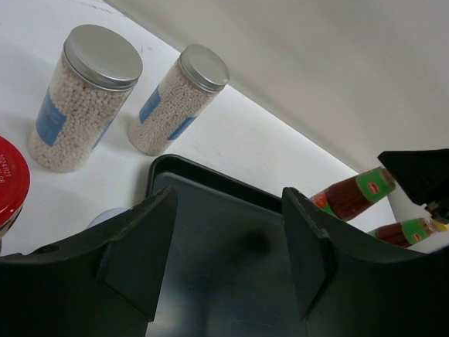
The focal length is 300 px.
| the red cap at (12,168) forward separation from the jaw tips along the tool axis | 2 centimetres. |
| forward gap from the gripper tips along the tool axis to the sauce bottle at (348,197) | 11 centimetres. |
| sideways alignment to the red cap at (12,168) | Left 12 centimetres. |
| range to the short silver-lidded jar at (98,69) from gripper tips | 15 centimetres. |
